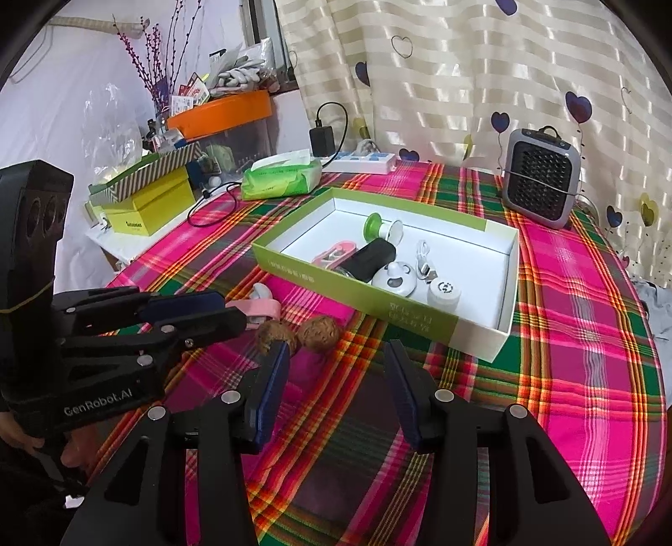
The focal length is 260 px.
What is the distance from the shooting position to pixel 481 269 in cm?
22.9

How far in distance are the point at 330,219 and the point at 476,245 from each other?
0.185 metres

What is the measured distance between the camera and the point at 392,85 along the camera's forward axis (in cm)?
39.4

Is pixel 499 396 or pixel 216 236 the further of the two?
pixel 216 236

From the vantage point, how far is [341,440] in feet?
0.447

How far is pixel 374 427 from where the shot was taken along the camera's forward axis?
0.140m

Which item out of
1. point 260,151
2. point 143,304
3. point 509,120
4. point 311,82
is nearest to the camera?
point 143,304

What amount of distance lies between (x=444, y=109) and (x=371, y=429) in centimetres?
53.7

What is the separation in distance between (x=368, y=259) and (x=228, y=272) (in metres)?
0.160

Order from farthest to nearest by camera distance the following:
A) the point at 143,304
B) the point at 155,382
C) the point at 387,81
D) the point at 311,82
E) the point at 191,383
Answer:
the point at 311,82 > the point at 387,81 > the point at 191,383 > the point at 143,304 > the point at 155,382

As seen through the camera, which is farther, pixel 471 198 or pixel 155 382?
pixel 471 198

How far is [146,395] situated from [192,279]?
240mm

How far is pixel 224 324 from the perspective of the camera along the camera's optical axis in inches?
5.20

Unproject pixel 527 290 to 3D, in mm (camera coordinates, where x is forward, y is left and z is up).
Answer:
(200, -188, -8)

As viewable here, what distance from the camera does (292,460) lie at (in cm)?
12.8

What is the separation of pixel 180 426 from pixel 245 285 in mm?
202

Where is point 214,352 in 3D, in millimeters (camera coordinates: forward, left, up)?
(197, 101, -59)

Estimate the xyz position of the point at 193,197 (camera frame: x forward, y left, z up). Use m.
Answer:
(0.495, 0.315, 0.188)

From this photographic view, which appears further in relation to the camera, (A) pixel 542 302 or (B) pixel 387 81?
(B) pixel 387 81

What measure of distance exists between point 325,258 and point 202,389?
0.161 metres

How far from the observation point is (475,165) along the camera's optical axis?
1.473 feet

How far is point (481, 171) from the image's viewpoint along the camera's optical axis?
17.74 inches

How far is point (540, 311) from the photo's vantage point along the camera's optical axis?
0.587ft
